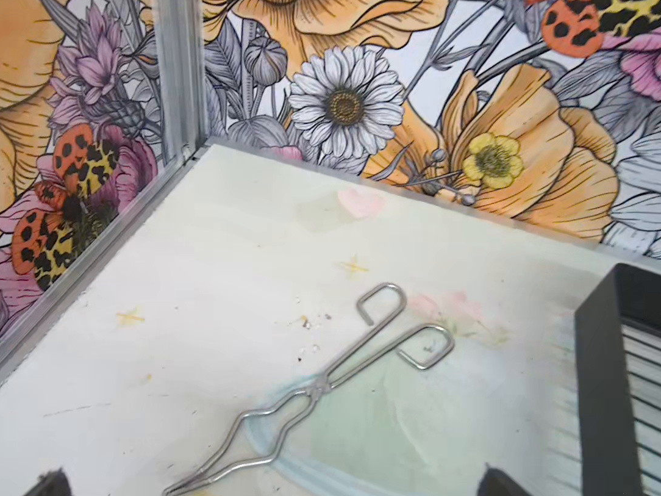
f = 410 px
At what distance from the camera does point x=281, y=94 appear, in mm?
roughly 482 mm

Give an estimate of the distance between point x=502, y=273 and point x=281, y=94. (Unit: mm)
roughly 297 mm

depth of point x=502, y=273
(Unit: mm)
roughly 408 mm

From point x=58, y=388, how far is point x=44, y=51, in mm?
roughly 236 mm

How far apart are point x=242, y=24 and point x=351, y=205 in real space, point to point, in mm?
roughly 219 mm

